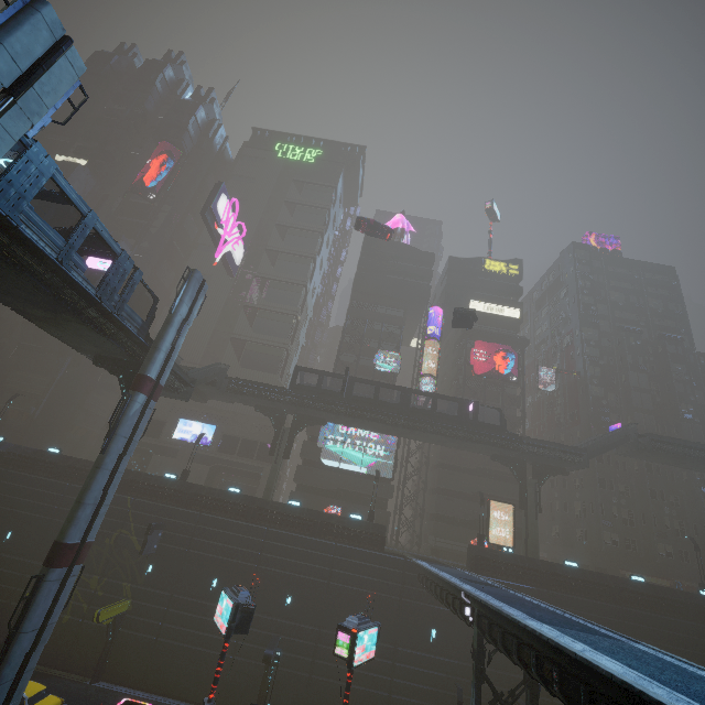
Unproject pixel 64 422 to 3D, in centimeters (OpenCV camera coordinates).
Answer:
(-4073, 989, 4984)

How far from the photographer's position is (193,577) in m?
28.7

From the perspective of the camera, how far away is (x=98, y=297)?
17438mm

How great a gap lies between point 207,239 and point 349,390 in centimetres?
4366

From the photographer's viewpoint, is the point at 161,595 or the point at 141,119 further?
the point at 141,119

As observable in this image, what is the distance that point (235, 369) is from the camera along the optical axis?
172ft

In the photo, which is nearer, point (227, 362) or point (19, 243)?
point (19, 243)

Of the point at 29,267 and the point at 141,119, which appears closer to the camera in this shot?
the point at 29,267

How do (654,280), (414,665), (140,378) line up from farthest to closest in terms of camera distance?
(654,280) → (414,665) → (140,378)

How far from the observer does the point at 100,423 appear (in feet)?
185

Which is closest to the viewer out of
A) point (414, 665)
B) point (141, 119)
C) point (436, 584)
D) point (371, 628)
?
point (371, 628)

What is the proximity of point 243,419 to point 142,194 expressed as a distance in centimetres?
4925

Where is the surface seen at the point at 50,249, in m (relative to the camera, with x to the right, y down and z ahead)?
(-12.65, -4.31, 14.75)

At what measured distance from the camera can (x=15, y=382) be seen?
49844 mm

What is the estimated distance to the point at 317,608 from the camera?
2814 centimetres

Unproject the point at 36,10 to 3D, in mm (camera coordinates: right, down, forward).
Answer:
(-10247, -11106, 11445)

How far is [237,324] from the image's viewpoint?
2189 inches

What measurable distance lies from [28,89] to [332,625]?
116 ft

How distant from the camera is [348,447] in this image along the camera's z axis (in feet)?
143

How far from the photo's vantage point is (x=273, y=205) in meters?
66.6

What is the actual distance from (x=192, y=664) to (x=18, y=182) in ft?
107

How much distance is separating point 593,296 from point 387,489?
141 ft

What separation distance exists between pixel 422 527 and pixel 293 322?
35.0 meters
